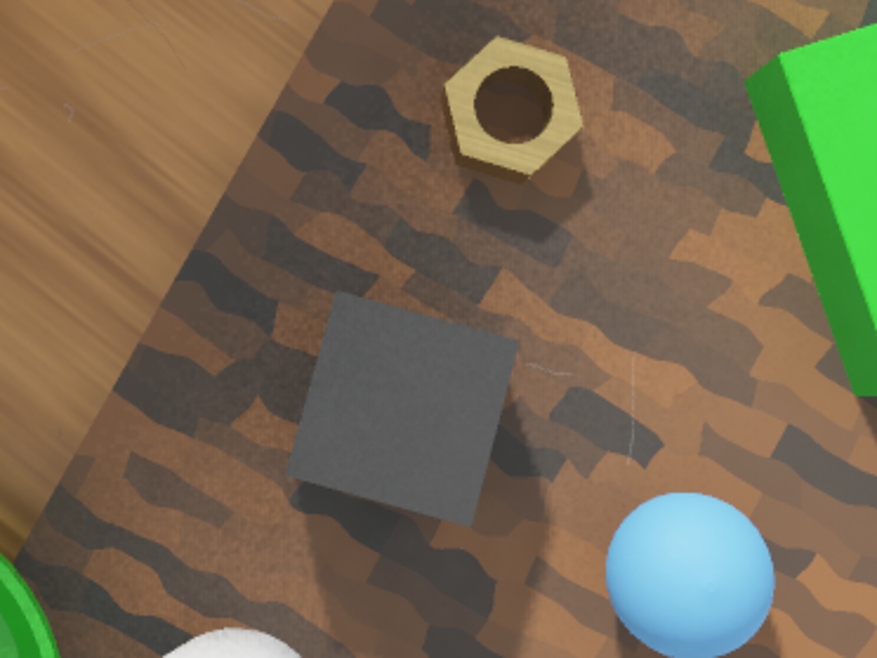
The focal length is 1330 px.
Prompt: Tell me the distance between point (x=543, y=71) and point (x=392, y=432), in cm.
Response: 10.3cm.

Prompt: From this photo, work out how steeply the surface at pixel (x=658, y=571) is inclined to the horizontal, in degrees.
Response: 36°.

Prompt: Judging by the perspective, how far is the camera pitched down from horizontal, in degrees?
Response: 85°.

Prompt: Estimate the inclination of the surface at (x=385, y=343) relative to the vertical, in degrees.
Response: 90°.

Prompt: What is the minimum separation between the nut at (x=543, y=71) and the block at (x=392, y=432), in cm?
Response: 4.3cm.

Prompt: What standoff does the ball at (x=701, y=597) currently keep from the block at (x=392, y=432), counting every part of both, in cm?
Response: 3.7cm.

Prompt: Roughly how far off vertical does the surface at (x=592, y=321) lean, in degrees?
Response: 90°.

